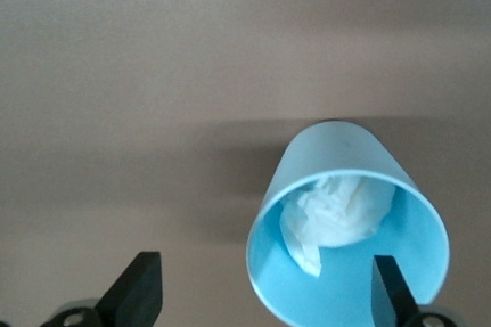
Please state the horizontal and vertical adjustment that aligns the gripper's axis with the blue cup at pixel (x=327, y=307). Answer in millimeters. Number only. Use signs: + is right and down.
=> [25, 23]
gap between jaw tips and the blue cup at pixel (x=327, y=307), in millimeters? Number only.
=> 43
